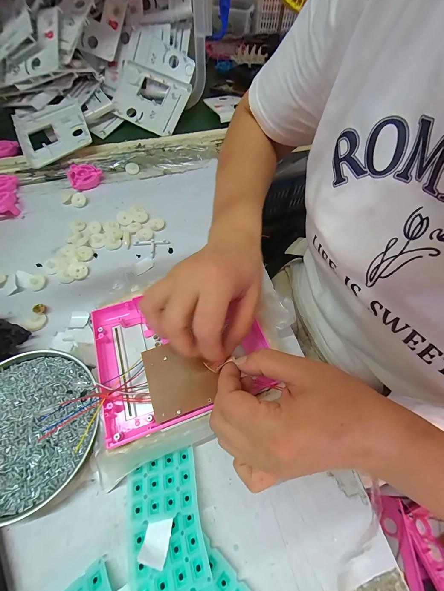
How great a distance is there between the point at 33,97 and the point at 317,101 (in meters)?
0.568

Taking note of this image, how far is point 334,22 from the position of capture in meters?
0.197

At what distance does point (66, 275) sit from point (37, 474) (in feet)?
0.726

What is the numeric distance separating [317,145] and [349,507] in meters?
0.331

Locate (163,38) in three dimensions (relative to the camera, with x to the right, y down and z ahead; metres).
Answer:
(-0.119, -0.527, 0.496)

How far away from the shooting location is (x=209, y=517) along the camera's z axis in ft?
0.699

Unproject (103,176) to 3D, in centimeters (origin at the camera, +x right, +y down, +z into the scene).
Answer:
(-21.1, -21.3, 43.2)

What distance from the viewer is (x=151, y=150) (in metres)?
0.459

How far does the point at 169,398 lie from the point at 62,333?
0.511 ft

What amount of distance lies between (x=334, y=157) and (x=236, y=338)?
18.0 centimetres

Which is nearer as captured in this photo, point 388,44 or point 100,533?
point 388,44

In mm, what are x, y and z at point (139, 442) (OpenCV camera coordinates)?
(-69, 124, 207)

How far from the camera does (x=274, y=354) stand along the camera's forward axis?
0.613ft

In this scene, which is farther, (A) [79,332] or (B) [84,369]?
(A) [79,332]

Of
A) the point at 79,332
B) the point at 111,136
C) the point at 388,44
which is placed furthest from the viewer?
the point at 111,136

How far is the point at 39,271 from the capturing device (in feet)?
1.083

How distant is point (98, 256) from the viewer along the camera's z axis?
1.146 feet

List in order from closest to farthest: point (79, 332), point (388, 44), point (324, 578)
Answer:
1. point (388, 44)
2. point (324, 578)
3. point (79, 332)

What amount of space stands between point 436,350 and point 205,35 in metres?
0.634

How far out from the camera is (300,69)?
23.7 cm

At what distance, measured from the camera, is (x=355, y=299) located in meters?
0.224

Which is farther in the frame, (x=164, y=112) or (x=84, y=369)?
(x=164, y=112)

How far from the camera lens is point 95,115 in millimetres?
496
